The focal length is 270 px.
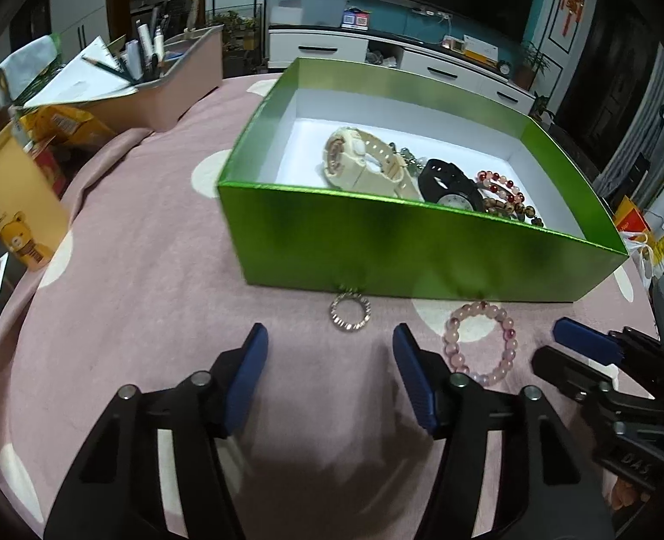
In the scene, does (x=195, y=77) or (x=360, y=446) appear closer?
(x=360, y=446)

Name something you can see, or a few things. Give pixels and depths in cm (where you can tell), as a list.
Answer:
- green box (372, 249): 11.3 cm
- pink cloth (156, 267): 14.3 cm
- silver ring (351, 313)

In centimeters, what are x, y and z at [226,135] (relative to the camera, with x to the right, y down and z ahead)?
(-10.7, -13.5, 22.8)

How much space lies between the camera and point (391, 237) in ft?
0.35

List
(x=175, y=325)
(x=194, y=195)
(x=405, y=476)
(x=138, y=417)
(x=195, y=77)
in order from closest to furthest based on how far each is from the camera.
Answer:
1. (x=138, y=417)
2. (x=405, y=476)
3. (x=175, y=325)
4. (x=194, y=195)
5. (x=195, y=77)

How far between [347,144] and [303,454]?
18.2cm

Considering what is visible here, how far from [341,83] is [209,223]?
7.23 inches

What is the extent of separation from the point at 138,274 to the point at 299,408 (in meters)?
0.13

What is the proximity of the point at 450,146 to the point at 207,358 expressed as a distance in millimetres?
306

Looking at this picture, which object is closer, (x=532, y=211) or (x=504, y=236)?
(x=504, y=236)

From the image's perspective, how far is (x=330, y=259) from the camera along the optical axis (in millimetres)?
121

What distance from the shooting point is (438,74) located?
51.56 inches

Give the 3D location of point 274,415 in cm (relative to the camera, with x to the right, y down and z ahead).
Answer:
(-2.7, 7.0, 11.1)

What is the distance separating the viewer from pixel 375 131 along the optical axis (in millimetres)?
250

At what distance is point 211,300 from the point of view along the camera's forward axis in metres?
0.14

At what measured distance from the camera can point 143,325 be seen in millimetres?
123

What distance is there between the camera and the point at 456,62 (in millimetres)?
1212

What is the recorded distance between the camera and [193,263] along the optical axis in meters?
0.15
